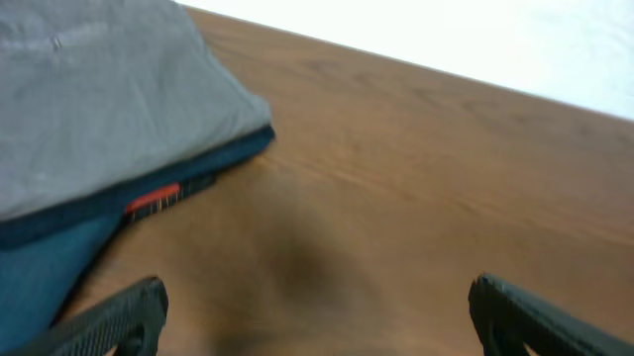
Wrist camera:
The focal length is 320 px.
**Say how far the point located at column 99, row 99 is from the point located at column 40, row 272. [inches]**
5.3

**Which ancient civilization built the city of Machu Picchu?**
The Inca built Machu Picchu.

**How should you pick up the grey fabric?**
Pinch a folded edge gently and lift it slowly so it doesn't snag or come unfolded.

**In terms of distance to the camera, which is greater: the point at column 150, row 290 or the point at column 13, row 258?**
point at column 13, row 258

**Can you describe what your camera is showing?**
I see a blurry brown wooden surface with folded grey and dark blue fabric at the left, a bright white area at the top right, and two dark gripper fingers at the bottom corners.

